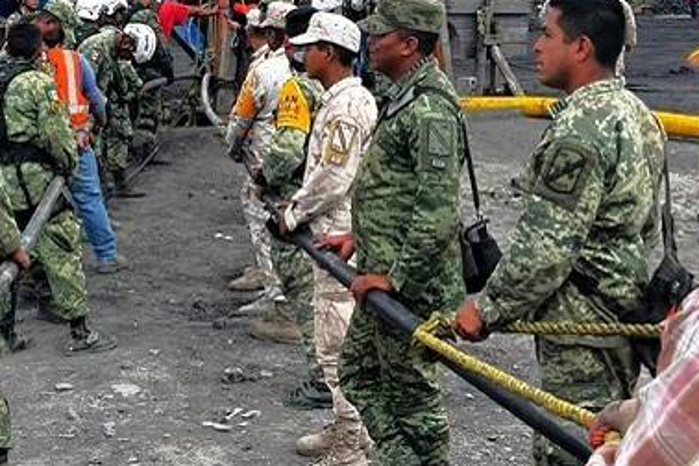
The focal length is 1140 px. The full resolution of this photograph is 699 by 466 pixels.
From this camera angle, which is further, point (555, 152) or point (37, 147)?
point (37, 147)

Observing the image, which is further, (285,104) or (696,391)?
(285,104)

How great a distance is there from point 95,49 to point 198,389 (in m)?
4.77

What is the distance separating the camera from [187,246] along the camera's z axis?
988 centimetres

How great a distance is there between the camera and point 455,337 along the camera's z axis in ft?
12.6

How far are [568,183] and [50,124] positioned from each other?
396cm

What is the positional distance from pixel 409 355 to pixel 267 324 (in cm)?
310

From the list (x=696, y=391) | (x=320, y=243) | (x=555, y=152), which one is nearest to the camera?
(x=696, y=391)

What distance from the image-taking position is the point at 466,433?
581 centimetres

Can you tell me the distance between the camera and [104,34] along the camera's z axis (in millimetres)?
10298

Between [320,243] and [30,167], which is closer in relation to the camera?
[320,243]

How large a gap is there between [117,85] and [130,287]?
279 cm

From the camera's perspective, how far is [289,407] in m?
6.23

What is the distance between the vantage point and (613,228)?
3667 millimetres

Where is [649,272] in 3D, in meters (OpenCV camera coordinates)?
(0.98, 0.13, 3.80)

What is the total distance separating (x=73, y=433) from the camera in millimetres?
5749

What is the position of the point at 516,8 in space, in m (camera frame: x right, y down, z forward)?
(2.41, -3.24, 16.56)

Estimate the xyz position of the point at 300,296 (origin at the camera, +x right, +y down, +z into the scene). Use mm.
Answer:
(-280, 363, 6475)

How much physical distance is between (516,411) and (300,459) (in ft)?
7.99

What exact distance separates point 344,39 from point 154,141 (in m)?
7.82

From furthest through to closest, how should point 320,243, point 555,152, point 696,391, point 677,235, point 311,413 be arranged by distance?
point 677,235, point 311,413, point 320,243, point 555,152, point 696,391

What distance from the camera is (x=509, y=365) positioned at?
6863 mm

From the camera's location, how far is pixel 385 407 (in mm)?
4602
